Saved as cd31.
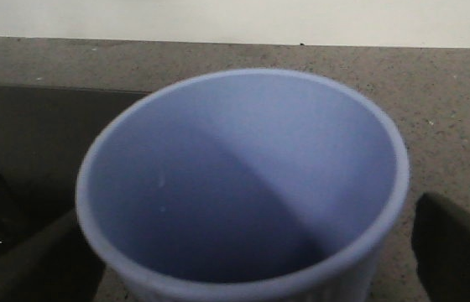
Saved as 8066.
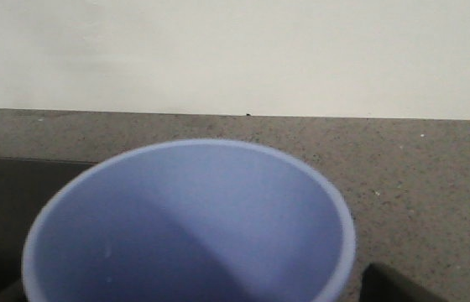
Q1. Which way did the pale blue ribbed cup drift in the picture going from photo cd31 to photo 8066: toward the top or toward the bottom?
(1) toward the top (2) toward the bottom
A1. 2

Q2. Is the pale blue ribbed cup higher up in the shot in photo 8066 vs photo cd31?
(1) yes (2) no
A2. 2

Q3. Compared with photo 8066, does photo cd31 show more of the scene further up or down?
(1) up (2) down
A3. 2

